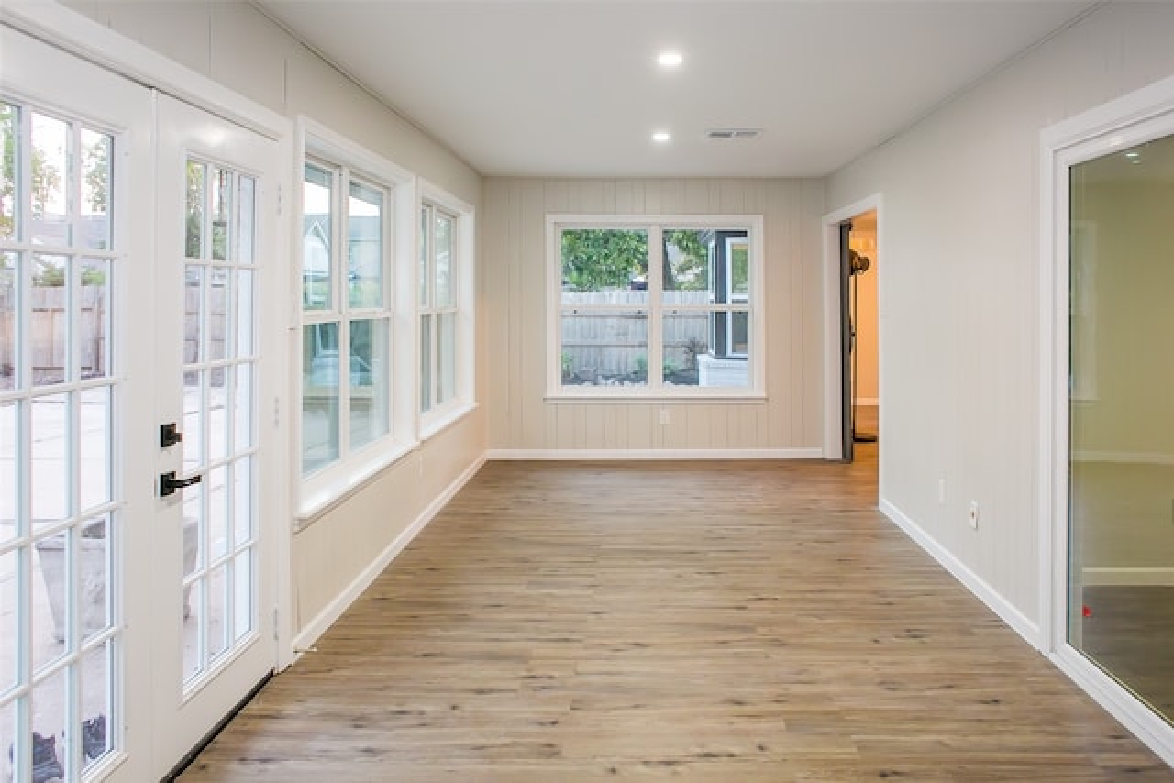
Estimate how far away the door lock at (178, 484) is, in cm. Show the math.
Opposite edges: (159, 486), (202, 477)
Physical span: about 12.4 cm
Span in the image = sqrt((202 - 159)^2 + (486 - 477)^2) = 44 px
Focal length: about 810 px
Distance = focal length * physical span / span in the image = 810 * 12.4 / 44 = 228.3 cm
